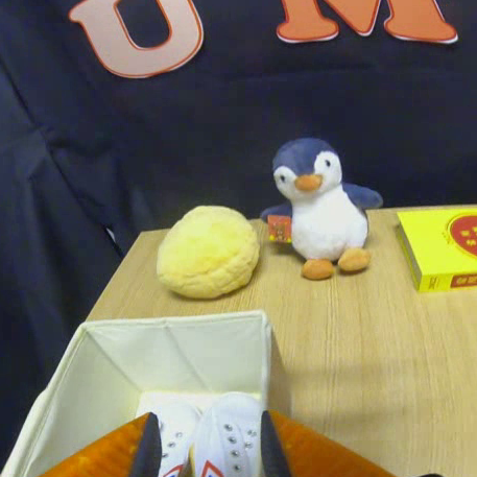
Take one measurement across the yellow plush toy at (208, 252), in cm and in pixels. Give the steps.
Actual size ~ 15.5 cm
Endpoints: (158, 252), (259, 252)
Size in the image = 259 - 158 = 101 px
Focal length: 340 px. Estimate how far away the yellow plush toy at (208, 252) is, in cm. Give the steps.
Depth = focal length * actual size / size in the image = 340 * 15.5 / 101 = 52.2 cm
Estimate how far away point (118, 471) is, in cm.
9.7
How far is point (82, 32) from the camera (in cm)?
59.9
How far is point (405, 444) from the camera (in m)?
0.276
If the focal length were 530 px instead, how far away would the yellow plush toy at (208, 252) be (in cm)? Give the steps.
Depth = focal length * actual size / size in the image = 530 * 15.5 / 101 = 81.3 cm
